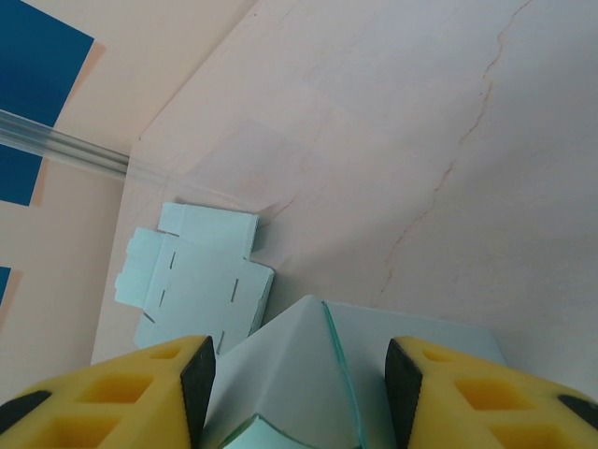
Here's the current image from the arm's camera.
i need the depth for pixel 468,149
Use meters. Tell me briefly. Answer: 0.18 meters or so.
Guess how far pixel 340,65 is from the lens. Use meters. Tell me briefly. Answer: Around 0.28 meters.
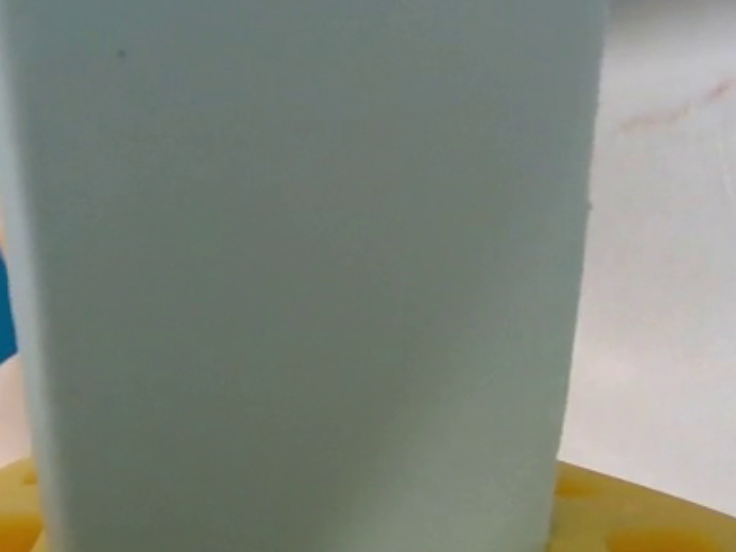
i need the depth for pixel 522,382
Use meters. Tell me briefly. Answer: 0.06 meters or so.
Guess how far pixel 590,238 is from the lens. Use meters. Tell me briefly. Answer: Around 0.19 meters.
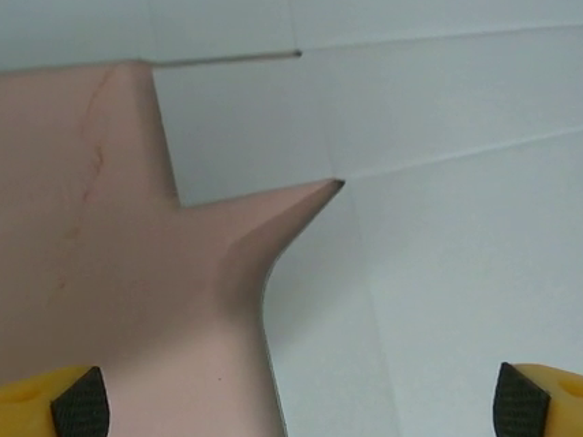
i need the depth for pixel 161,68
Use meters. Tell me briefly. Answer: 0.14 meters or so.
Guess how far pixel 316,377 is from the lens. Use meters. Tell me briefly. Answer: Around 0.15 meters.
